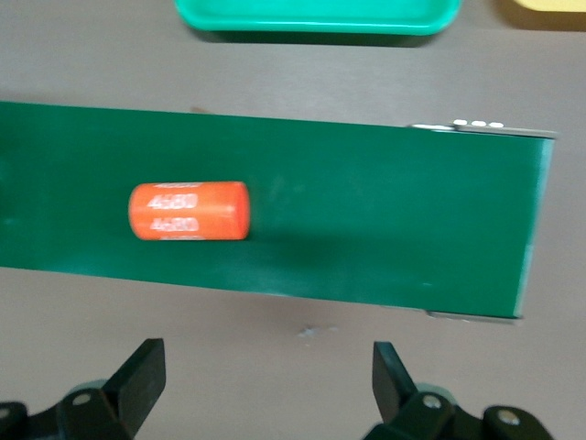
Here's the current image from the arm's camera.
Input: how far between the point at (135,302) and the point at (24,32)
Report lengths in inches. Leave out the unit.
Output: 12.0
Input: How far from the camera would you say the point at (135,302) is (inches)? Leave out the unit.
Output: 15.8
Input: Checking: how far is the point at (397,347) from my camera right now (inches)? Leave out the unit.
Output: 15.2
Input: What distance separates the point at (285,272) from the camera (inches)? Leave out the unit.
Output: 11.9
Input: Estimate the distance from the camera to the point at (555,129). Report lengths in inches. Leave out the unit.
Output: 13.3
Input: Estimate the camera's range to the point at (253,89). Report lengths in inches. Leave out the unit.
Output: 13.9
